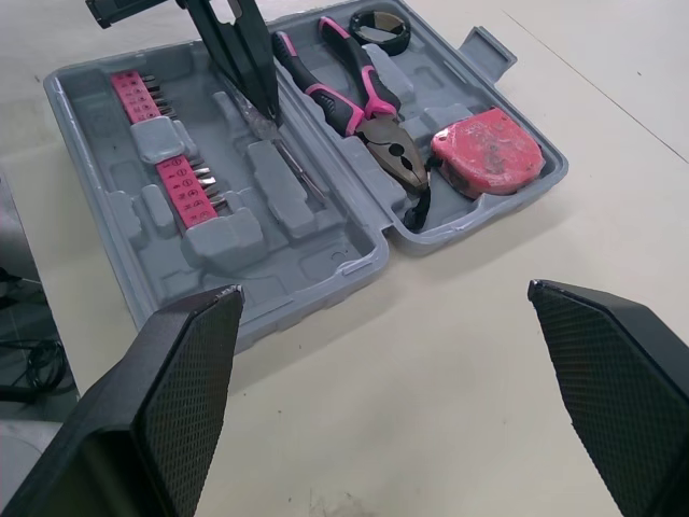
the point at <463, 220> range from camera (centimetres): 22.8
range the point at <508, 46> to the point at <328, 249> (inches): 10.8
